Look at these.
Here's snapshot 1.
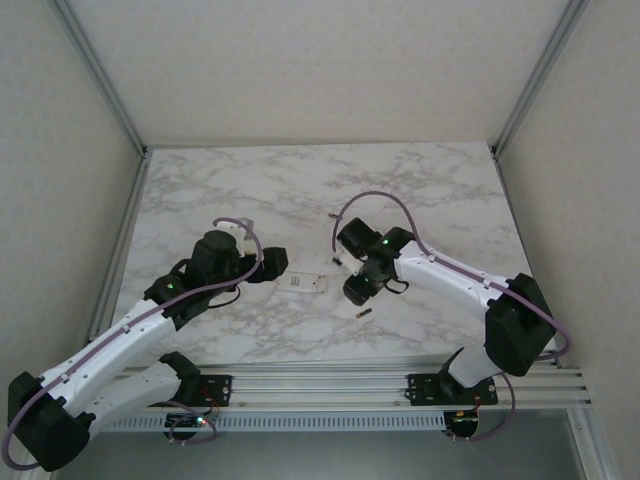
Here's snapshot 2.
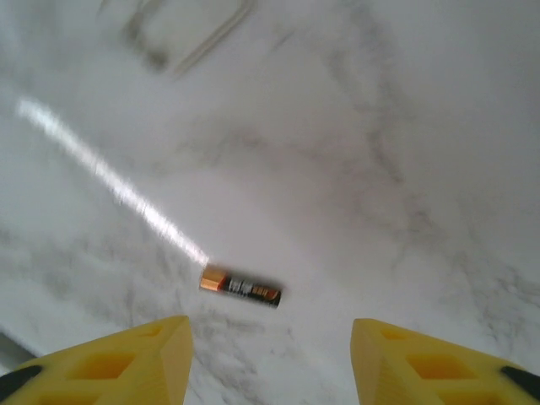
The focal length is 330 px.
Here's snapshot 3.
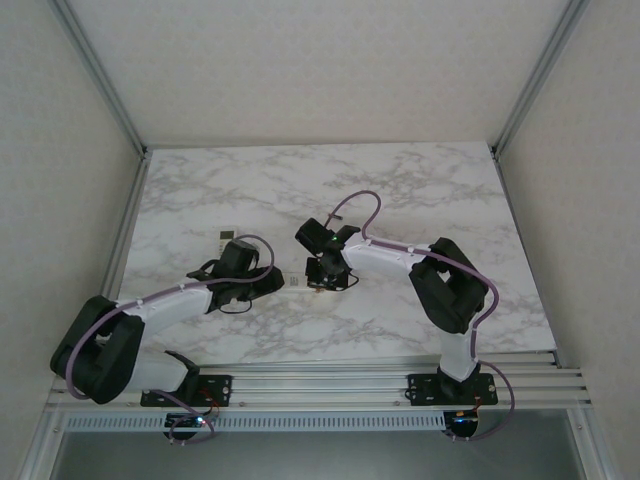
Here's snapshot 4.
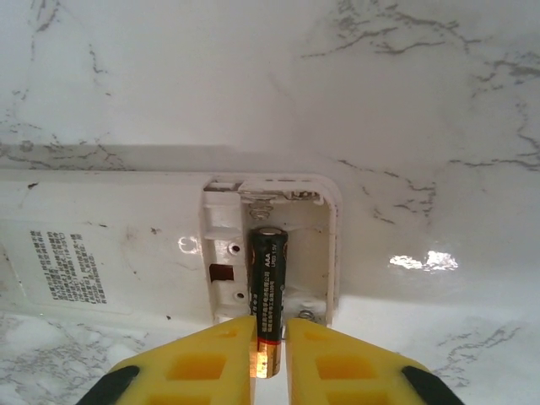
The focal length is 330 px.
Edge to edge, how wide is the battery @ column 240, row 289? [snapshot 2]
Around 1.3 centimetres
